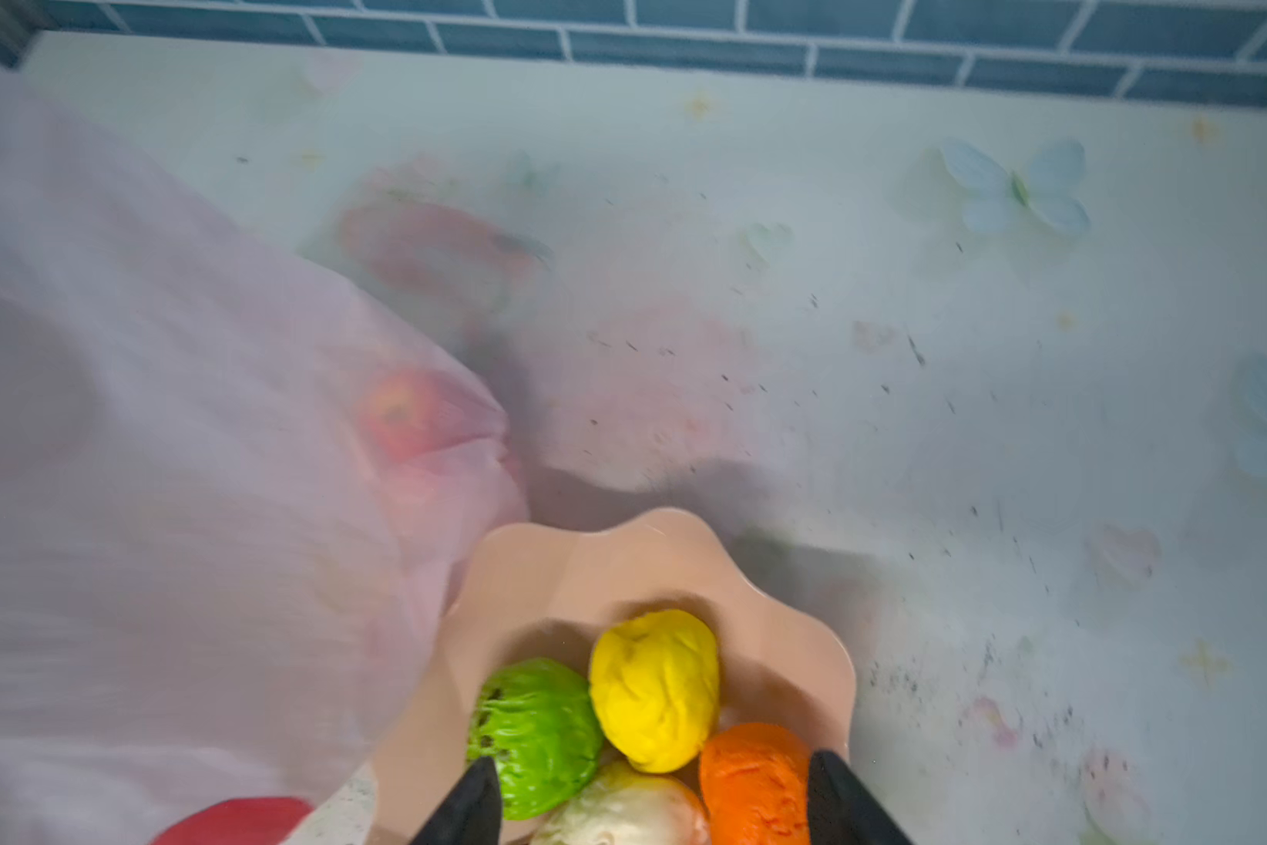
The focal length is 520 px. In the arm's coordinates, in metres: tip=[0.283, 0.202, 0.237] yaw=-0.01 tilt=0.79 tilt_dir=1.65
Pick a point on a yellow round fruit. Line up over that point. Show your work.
Yellow round fruit: pixel (653, 666)
Going straight down, the gripper lands at: (670, 711)
Gap right in the picture ~ -0.008 m
Gap up in the picture ~ 0.019 m
Picture right, in the arm's axes = (cos(yaw), sin(yaw)) = (cos(-0.01), sin(-0.01)) = (1.000, -0.010)
Picture up, in the arm's axes = (-sin(yaw), cos(yaw)) = (0.010, 1.000)
Move = gap right * picture right + gap up * picture up = -0.008 * (1.000, -0.010) + 0.019 * (0.010, 1.000) = (-0.008, 0.019) m
Goal = tip + move = (0.283, 0.202) + (-0.008, 0.019) = (0.275, 0.221) m
Distance to move = sqrt((-0.008)**2 + 0.019**2) = 0.021 m
Lined up before moving (within 0.02 m)? 0.021 >= 0.02, so no
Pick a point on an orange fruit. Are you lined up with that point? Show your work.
Orange fruit: pixel (755, 759)
Going straight down, the gripper lands at: (670, 711)
Gap right in the picture ~ 0.036 m
Gap up in the picture ~ -0.017 m
Picture right, in the arm's axes = (cos(yaw), sin(yaw)) = (cos(-0.01), sin(-0.01)) = (1.000, -0.010)
Picture up, in the arm's axes = (-sin(yaw), cos(yaw)) = (0.010, 1.000)
Move = gap right * picture right + gap up * picture up = 0.036 * (1.000, -0.010) + (-0.017) * (0.010, 1.000) = (0.036, -0.017) m
Goal = tip + move = (0.283, 0.202) + (0.036, -0.017) = (0.319, 0.185) m
Distance to move = sqrt(0.036**2 + (-0.017)**2) = 0.040 m
Lined up (within 0.02 m)? 0.040 >= 0.02, so no
